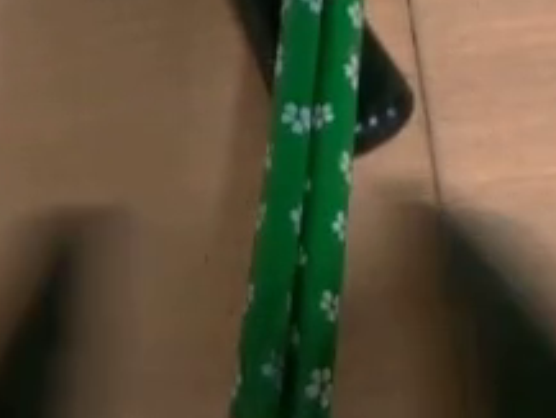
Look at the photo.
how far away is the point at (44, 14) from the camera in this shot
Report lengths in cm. The depth is 17.0 cm.
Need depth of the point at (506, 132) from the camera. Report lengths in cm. It's about 15.6 cm away.
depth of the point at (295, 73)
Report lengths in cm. That's 14.8 cm.
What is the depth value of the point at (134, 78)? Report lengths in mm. It's roughly 165 mm from the lens.
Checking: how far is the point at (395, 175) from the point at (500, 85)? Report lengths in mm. ~26 mm
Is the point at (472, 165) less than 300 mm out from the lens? yes
